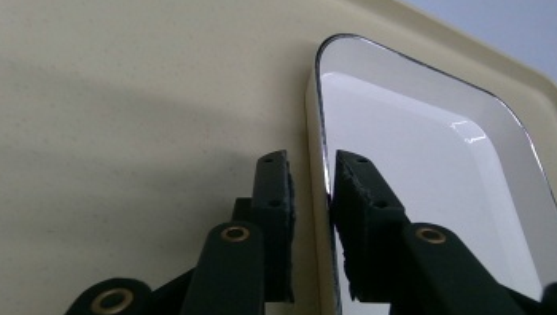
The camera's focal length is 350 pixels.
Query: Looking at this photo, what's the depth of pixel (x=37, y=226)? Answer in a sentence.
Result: Pixel (x=37, y=226) has a depth from the camera of 9.1cm.
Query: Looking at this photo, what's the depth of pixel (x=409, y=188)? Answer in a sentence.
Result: Pixel (x=409, y=188) has a depth from the camera of 16.7cm.
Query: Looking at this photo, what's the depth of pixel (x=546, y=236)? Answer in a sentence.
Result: Pixel (x=546, y=236) has a depth from the camera of 18.3cm.
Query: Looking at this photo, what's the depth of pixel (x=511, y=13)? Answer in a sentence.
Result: Pixel (x=511, y=13) has a depth from the camera of 34.5cm.
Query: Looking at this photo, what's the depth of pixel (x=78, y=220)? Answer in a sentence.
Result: Pixel (x=78, y=220) has a depth from the camera of 9.6cm.
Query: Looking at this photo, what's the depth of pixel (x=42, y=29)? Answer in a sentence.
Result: Pixel (x=42, y=29) has a depth from the camera of 11.2cm.
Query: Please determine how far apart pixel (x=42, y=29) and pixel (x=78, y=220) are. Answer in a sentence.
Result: Measured in 3D, the distance from pixel (x=42, y=29) to pixel (x=78, y=220) is 6.5cm.
